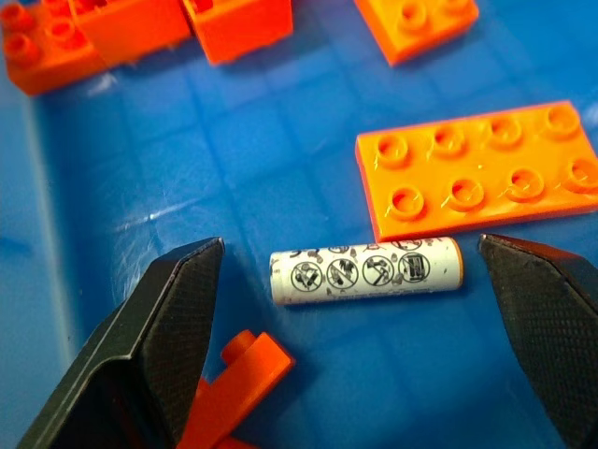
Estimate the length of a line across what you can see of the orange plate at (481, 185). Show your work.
Actual size ≈ 3.2 cm
Endpoints: (471, 116), (487, 226)
Size in pixels = √((487 − 471)² + (226 − 116)²) = 111 px
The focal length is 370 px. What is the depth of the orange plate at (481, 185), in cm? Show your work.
Distance = focal length × actual size / size in pixels = 370 × 3.2 / 111 = 10.7 cm
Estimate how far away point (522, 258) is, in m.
0.082
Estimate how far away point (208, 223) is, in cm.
11.3
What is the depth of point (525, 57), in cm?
12.5
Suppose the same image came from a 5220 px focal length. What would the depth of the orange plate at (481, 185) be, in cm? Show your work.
Distance = focal length × actual size / size in pixels = 5220 × 3.2 / 111 = 150.5 cm
